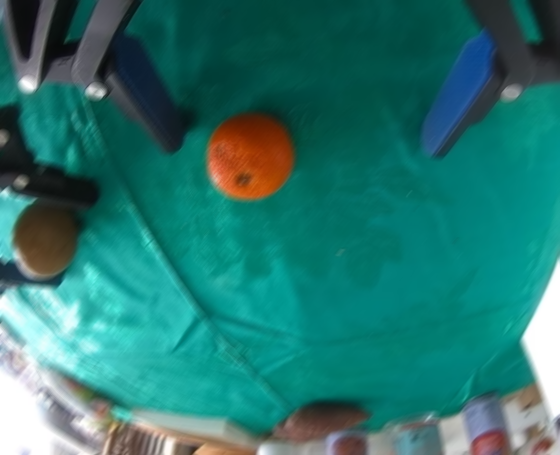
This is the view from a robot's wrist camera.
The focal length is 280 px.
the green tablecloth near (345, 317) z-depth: 17.7 centimeters
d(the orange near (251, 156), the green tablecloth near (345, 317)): 12.9 centimeters
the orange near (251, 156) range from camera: 9.4 centimeters
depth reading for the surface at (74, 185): 12.1 centimeters
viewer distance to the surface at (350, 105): 10.4 centimeters
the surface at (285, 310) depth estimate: 17.7 centimeters
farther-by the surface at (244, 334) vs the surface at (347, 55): 10.6 centimeters
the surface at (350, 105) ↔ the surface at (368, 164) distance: 2.8 centimeters
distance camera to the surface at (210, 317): 18.9 centimeters
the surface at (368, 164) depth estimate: 11.7 centimeters
